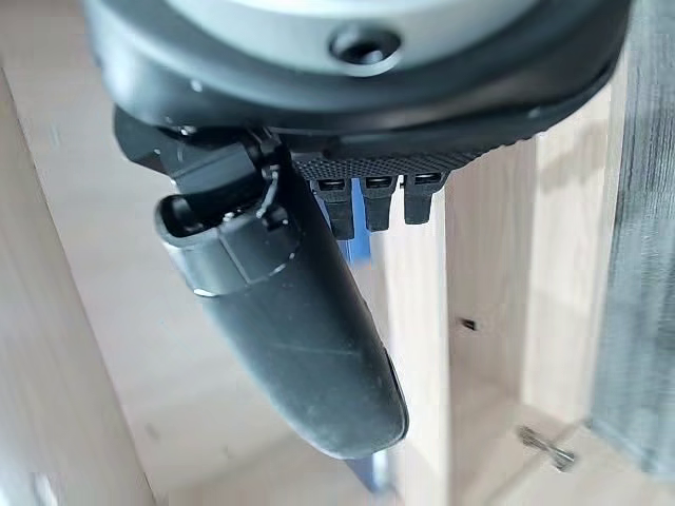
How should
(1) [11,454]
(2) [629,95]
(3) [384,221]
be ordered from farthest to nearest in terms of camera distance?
(2) [629,95] > (1) [11,454] > (3) [384,221]

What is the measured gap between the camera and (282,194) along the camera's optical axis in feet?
0.193

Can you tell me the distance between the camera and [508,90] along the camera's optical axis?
1.94 inches

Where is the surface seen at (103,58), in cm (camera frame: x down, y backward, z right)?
(-3.0, -4.7, -3.4)

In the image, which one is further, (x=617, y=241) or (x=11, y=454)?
(x=617, y=241)

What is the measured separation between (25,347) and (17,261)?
0.268 feet

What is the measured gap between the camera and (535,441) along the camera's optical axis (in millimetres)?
576

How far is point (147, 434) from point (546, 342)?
0.740 metres

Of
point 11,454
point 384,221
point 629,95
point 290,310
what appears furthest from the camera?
point 629,95

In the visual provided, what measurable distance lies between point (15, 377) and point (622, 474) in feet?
2.748

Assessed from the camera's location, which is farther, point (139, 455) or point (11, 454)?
point (139, 455)

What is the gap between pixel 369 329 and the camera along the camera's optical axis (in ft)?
0.260

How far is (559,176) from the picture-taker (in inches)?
21.41

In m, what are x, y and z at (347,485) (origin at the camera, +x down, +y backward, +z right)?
(0.369, -0.531, 0.018)

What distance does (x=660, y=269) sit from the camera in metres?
0.523

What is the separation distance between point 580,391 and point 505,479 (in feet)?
0.795

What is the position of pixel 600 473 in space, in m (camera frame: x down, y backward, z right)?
(0.354, -0.530, 0.445)

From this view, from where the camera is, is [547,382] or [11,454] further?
[547,382]

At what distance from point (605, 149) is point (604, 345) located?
37.3 cm

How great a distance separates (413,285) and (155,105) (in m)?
0.363

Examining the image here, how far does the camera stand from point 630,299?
1.862ft

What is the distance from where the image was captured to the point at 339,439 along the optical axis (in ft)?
0.268

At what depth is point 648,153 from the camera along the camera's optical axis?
0.496 meters
